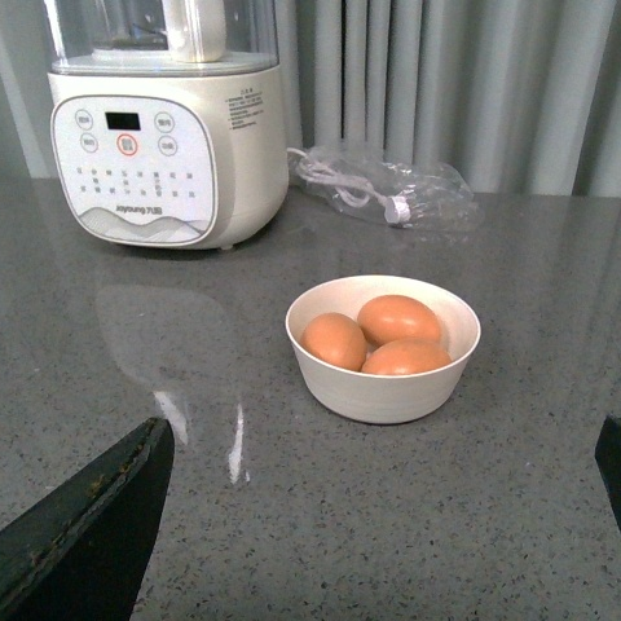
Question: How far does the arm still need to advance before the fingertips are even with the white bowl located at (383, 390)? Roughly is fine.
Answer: approximately 0.14 m

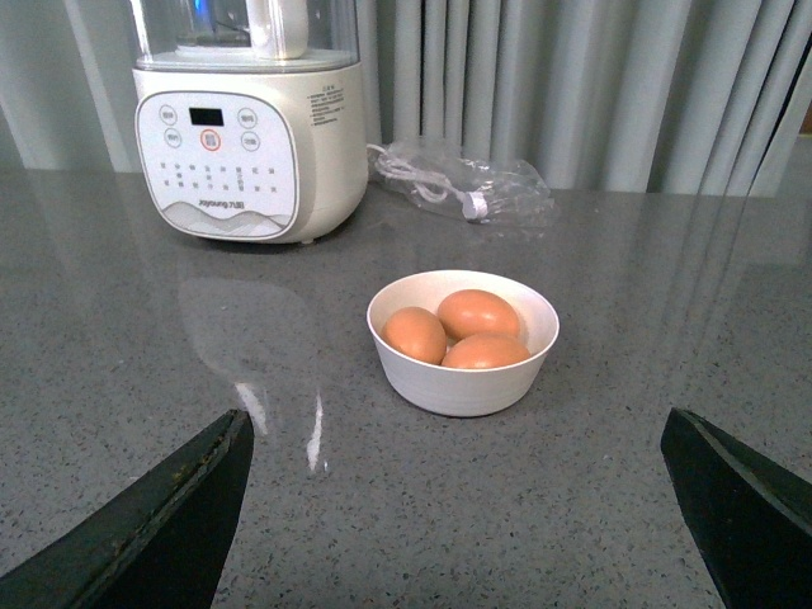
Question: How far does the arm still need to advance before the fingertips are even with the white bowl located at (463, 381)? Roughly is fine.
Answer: approximately 0.14 m

